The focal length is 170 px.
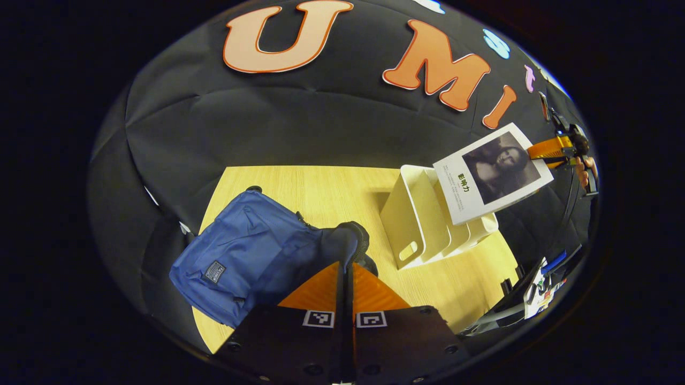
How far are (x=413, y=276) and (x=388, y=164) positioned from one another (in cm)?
48.6

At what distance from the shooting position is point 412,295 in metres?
0.337

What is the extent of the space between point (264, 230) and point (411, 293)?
39.4 cm

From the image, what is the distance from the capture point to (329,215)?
0.491m

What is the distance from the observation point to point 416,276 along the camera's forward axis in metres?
0.381

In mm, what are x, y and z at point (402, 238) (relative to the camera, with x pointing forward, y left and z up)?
(391, -150, -120)

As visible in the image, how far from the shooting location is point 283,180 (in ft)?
1.822

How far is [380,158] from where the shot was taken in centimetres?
63.5

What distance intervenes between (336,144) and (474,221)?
1.722ft

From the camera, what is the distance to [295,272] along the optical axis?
0.900ft

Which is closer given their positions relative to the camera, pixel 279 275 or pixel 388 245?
pixel 279 275

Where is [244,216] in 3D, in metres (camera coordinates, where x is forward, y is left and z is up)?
(0.316, 0.204, -0.050)

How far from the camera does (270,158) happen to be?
552mm

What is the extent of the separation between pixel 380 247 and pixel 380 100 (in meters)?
0.464

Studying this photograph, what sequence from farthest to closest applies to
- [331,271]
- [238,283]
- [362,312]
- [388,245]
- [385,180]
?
[385,180] → [388,245] → [238,283] → [331,271] → [362,312]

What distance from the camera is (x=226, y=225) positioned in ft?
0.948

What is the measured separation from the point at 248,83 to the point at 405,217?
555 millimetres

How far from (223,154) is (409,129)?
643 millimetres

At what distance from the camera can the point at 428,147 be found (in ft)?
1.951

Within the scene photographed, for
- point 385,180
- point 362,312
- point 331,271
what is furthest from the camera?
point 385,180

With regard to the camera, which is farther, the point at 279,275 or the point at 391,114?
the point at 391,114

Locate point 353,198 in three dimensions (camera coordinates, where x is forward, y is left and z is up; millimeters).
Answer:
(552, -37, -12)
